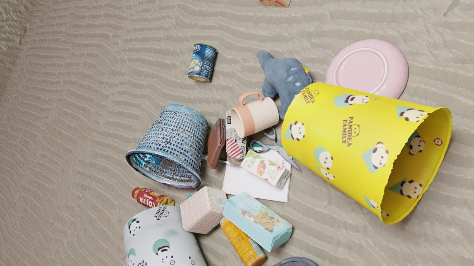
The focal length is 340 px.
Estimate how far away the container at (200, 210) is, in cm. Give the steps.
Edge pixels: (204, 186), (204, 234)
Real size ~ 13.4 cm
Size in pixels = 234 - 186 = 48 px
Distance = focal length * real size / size in pixels = 340 * 13.4 / 48 = 94.9 cm
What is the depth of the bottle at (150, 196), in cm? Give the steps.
Edge pixels: (133, 188), (174, 205)
Real size ~ 14.6 cm
Size in pixels = sqrt((174 - 133)**2 + (205 - 188)**2) = 44 px
Distance = focal length * real size / size in pixels = 340 * 14.6 / 44 = 112.8 cm
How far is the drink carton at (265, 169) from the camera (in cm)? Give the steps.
Edge pixels: (244, 158), (286, 180)
Real size ~ 12.4 cm
Size in pixels = sqrt((286 - 244)**2 + (180 - 158)**2) = 47 px
Distance = focal length * real size / size in pixels = 340 * 12.4 / 47 = 89.7 cm
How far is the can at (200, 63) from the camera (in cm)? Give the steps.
Edge pixels: (206, 44), (198, 81)
Real size ~ 12.5 cm
Size in pixels = sqrt((206 - 198)**2 + (81 - 44)**2) = 38 px
Distance = focal length * real size / size in pixels = 340 * 12.5 / 38 = 111.8 cm
